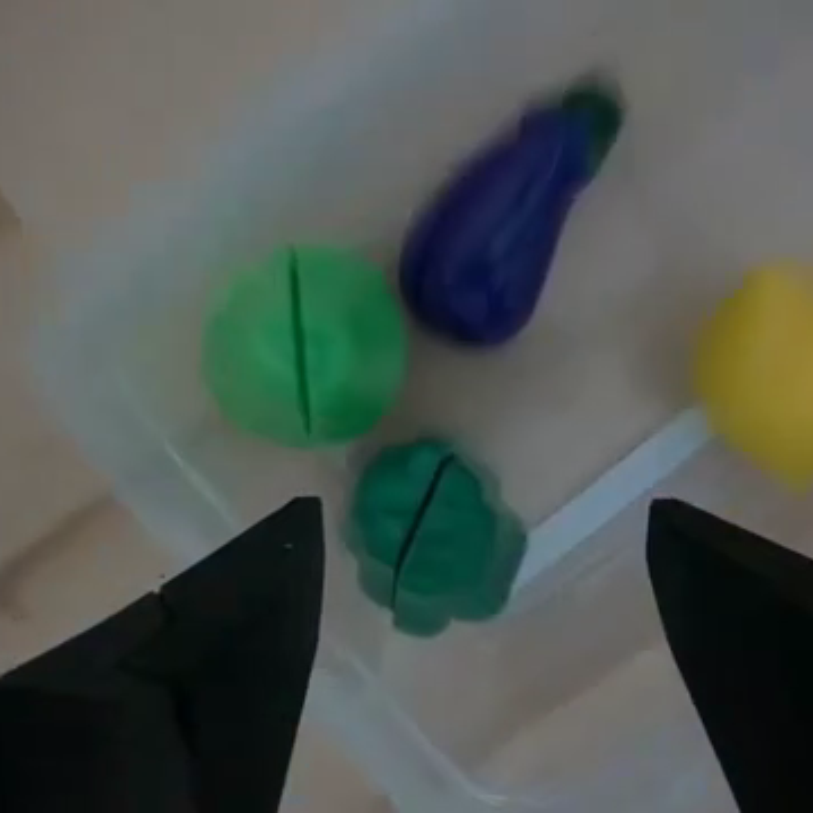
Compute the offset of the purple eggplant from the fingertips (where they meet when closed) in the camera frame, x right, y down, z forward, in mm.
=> [7, -64, 58]
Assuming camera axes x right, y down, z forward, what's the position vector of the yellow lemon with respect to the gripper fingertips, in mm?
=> [77, -29, 66]
